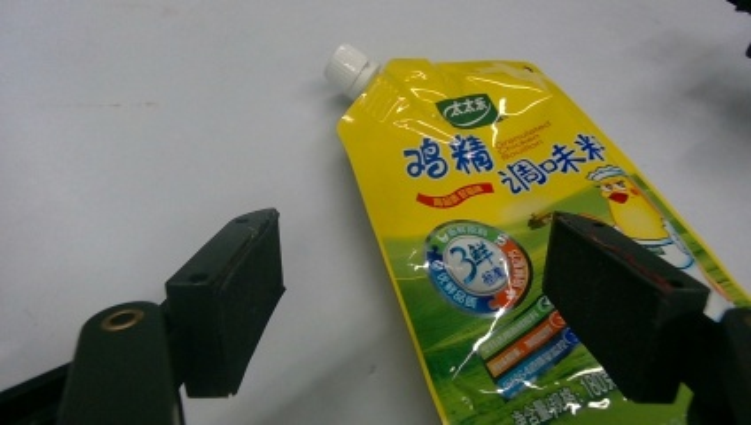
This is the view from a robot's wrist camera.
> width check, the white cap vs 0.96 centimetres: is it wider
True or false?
true
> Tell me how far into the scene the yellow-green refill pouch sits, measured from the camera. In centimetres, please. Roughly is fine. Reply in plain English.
19 centimetres.
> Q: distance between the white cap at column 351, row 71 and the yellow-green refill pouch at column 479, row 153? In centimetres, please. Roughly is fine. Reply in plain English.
Around 7 centimetres, point to point.
